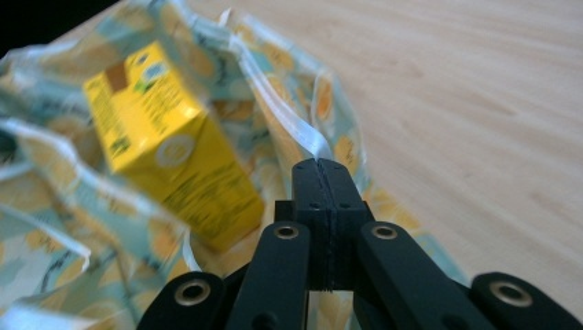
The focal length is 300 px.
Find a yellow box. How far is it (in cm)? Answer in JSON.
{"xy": [164, 143], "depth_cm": 10.9}
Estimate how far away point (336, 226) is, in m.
0.082
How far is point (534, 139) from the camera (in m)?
0.194
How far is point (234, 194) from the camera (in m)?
0.156
